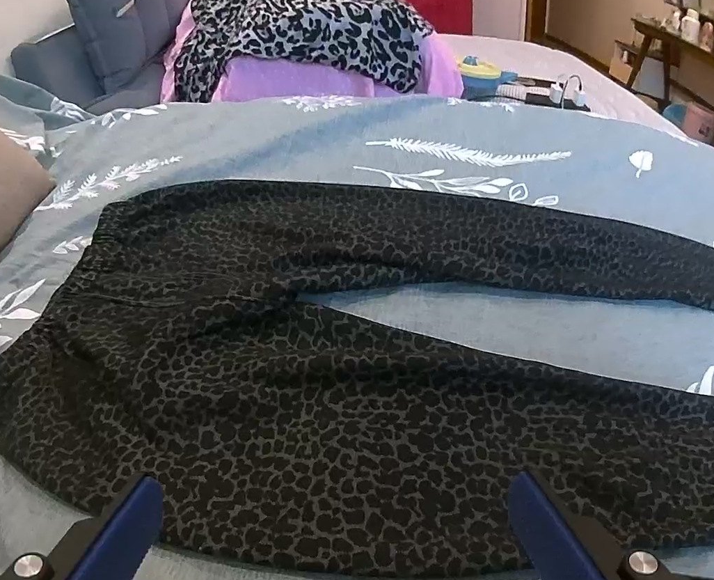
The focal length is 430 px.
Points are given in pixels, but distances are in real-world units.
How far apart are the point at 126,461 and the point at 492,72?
4.729ft

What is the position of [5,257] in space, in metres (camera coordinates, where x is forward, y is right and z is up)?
(0.424, -0.460, 0.062)

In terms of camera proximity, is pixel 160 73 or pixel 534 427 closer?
pixel 534 427

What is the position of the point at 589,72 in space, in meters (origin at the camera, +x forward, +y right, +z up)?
(1.796, 1.211, 1.180)

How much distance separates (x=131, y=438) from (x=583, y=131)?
76.1 centimetres

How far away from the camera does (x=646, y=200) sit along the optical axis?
0.51 metres

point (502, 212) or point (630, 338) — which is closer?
point (630, 338)

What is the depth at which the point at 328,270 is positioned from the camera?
14.36 inches

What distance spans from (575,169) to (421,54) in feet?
1.86

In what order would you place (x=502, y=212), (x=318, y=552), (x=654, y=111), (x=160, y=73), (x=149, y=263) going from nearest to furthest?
1. (x=318, y=552)
2. (x=149, y=263)
3. (x=502, y=212)
4. (x=160, y=73)
5. (x=654, y=111)

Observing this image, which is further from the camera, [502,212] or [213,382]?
[502,212]

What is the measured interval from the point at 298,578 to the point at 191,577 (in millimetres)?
63

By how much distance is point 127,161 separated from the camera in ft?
1.93

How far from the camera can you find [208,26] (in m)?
1.11

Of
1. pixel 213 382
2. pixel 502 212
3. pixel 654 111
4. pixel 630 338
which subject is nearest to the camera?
pixel 213 382

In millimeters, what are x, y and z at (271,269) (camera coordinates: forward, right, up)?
(381, -77, 20)

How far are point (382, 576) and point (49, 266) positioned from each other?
1.541ft

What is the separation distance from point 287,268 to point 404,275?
0.11 m

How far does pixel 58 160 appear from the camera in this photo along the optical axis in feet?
1.96

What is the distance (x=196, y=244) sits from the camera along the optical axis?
0.42 m

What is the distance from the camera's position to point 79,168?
1.901 feet

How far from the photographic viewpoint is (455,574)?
18.9 centimetres

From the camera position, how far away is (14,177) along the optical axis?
1.555ft
